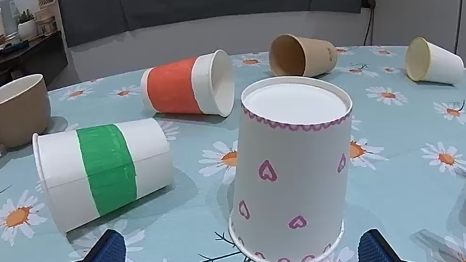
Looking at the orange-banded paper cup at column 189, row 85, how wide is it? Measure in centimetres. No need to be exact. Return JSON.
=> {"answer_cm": 6}
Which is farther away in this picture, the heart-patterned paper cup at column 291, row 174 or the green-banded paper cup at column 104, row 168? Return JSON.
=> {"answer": "green-banded paper cup"}
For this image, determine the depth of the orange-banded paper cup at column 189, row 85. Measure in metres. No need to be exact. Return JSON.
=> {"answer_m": 0.28}
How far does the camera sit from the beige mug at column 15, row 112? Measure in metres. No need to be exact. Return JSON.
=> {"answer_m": 0.26}
